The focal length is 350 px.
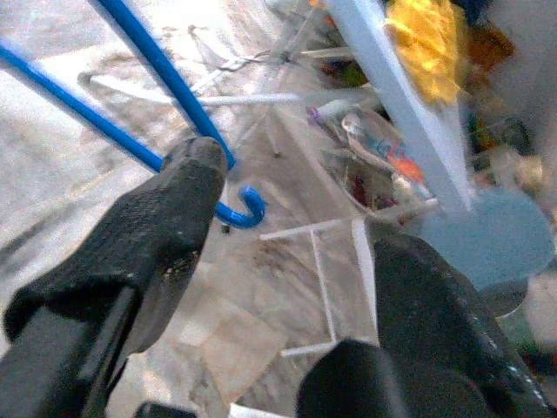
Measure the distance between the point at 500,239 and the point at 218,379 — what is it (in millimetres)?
864

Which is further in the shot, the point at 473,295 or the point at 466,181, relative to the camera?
the point at 466,181

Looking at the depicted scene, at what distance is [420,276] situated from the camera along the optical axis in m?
0.081

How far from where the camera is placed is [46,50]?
0.830 meters

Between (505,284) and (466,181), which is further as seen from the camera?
(505,284)

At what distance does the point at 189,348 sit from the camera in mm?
893

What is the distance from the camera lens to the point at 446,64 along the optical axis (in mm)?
594

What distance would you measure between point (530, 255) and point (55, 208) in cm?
119.5

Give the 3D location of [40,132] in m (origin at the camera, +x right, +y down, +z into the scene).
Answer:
(-0.536, -0.161, 0.790)

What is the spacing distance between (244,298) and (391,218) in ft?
1.664

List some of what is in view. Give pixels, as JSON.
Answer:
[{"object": "blue bars", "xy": [150, 50]}]

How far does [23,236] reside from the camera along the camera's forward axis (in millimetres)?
718

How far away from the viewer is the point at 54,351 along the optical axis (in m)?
0.054

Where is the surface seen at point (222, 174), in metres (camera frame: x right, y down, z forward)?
(-0.015, -0.008, 0.092)

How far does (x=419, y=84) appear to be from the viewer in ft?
1.845

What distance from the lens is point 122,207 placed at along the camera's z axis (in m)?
0.062

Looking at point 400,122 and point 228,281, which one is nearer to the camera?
point 400,122

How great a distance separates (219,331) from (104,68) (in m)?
0.764
